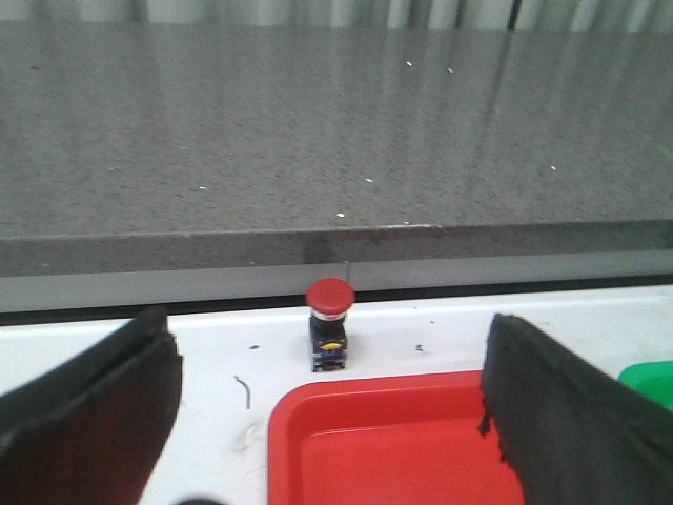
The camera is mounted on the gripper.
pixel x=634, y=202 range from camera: 51.1 centimetres
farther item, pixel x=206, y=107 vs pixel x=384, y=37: pixel x=384, y=37
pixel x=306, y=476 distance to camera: 36.5 centimetres
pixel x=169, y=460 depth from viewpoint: 37.3 centimetres
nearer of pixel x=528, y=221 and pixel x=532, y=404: pixel x=532, y=404
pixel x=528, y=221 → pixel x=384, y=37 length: 60.5 centimetres
